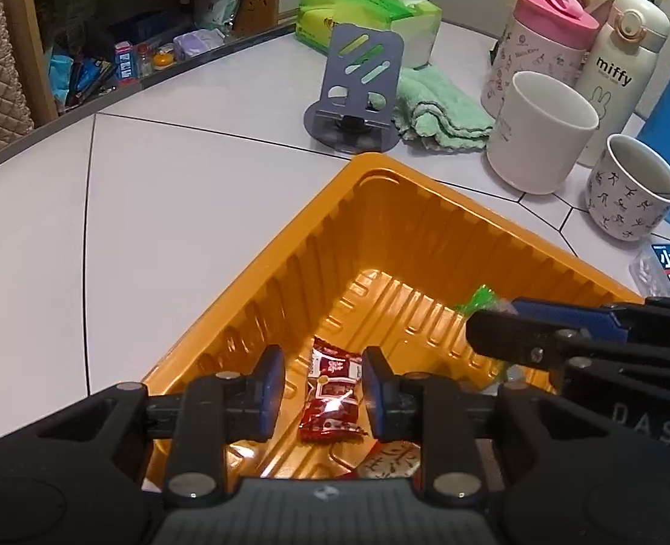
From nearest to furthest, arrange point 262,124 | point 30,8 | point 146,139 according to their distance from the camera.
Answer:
1. point 146,139
2. point 262,124
3. point 30,8

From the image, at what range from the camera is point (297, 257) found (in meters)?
0.219

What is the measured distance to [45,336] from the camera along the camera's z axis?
0.763ft

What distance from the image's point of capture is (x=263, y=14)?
986mm

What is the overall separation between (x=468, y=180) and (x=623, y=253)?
0.530 feet

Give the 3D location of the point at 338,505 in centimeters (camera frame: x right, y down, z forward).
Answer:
(0.1, 3.4, 5.9)

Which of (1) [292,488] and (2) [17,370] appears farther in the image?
(2) [17,370]

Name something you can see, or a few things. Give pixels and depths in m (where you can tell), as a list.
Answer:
- green wrapper [482, 297]
- green cloth [440, 110]: 0.368 m
- grey phone stand [354, 85]: 0.335 m
- patterned cup [633, 189]: 0.304 m
- red-wrapped snack [333, 397]: 0.225 m
- orange ribbed tray [275, 250]: 0.213 m

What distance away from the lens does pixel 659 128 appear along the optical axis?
0.374m

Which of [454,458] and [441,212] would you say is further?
[441,212]

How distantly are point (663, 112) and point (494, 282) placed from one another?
32.2cm

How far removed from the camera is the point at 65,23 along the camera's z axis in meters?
0.846

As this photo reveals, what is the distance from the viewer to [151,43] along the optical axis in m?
0.906

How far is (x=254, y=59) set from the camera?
0.451 m

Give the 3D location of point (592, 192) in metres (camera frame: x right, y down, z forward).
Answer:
(0.228, -0.067, 0.349)

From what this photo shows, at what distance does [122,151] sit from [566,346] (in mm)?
346

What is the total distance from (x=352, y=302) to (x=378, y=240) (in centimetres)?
4.2

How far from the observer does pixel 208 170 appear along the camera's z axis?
336mm
